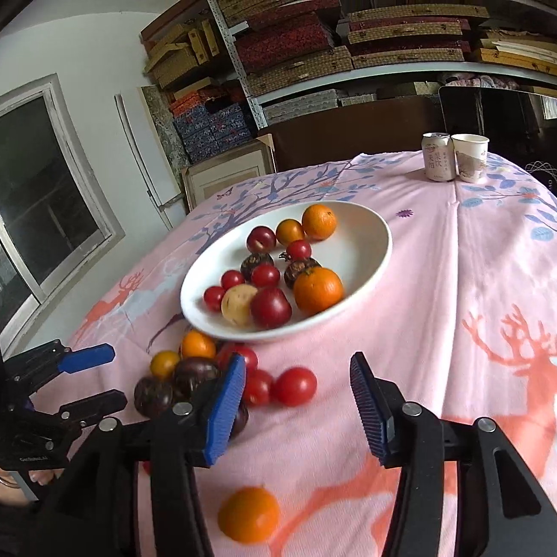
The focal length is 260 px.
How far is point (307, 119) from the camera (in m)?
1.109
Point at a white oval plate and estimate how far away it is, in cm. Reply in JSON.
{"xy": [357, 252], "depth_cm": 30.3}
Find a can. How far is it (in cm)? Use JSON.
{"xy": [438, 148], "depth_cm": 37.6}
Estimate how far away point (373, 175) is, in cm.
51.3
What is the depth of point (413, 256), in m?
0.279
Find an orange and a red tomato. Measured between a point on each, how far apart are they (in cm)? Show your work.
Orange: at (319, 288), depth ~ 22.4 cm
Red tomato: at (295, 385), depth ~ 17.7 cm
Offset across the image ~ 7.1 cm
Depth offset = 22.4 - 17.7 = 4.7 cm
Distance = sqrt(offset across the image**2 + depth offset**2) = sqrt(7.1**2 + 4.7**2) = 8.5 cm
